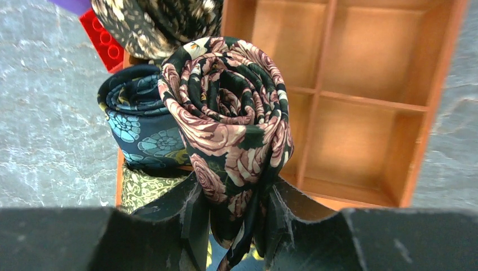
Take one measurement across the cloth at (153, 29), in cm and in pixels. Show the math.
Physical size ≈ 9.3 cm
Endpoints: (106, 29), (220, 29)
Size in pixels = 220 − 106 = 114 px
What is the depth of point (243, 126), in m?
0.081
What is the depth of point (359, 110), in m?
0.233
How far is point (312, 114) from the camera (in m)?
0.200
